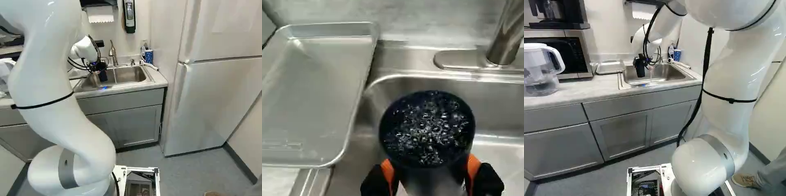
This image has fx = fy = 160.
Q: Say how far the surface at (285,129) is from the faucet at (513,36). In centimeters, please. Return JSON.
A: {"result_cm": 40.1}
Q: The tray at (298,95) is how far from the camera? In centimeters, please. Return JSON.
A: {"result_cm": 34.8}
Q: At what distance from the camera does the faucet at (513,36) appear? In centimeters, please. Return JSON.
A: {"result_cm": 23.7}
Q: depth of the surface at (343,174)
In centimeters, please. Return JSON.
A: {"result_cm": 26.5}
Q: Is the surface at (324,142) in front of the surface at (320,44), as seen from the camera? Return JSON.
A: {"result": true}
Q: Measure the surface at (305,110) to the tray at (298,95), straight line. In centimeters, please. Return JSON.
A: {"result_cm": 4.4}
